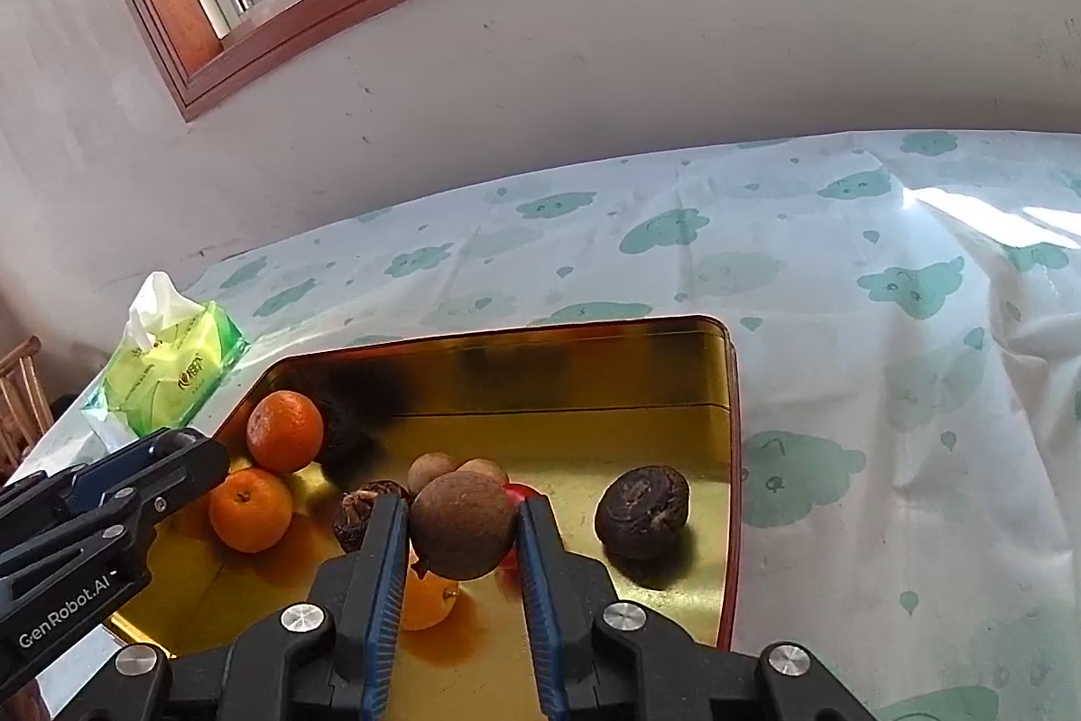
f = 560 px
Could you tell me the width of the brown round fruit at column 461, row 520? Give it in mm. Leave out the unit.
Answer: 21
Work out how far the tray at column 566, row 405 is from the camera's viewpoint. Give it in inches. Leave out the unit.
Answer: 9.8
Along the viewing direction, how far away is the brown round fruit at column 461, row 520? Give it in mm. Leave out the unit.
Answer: 111
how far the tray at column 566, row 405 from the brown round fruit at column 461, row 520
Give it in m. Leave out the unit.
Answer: 0.147
